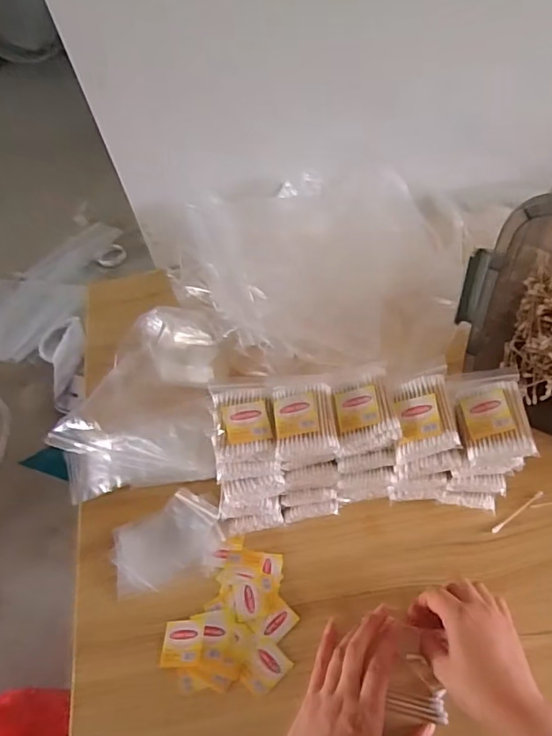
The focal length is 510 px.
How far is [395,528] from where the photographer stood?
20.26 inches

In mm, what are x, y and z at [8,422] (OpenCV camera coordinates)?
(-674, 152, 1389)

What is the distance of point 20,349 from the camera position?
1.517 m

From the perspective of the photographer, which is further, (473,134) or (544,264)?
(473,134)

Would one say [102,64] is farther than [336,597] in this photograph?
Yes

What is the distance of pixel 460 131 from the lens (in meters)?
0.796

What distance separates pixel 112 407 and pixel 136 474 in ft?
0.284

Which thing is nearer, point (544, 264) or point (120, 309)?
point (544, 264)

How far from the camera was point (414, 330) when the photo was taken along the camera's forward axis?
0.620 meters

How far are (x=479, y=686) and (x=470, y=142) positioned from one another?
2.432 ft

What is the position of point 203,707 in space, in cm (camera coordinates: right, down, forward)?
(-6.7, 31.1, 43.7)

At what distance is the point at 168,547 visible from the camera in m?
0.533

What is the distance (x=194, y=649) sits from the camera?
46.7 centimetres

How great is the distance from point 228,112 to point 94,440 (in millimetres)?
471

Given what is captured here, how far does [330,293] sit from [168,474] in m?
0.276

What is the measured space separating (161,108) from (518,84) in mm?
486

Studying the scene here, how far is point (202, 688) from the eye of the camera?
446 mm

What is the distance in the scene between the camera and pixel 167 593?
0.503m

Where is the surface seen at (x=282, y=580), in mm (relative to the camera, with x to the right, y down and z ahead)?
(6, 217, 496)

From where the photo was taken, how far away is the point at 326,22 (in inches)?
30.56

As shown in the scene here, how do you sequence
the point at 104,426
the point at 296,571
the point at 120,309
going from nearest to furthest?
1. the point at 296,571
2. the point at 104,426
3. the point at 120,309

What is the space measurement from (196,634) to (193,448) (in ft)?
0.634

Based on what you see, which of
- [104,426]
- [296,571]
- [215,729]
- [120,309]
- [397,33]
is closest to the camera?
[215,729]
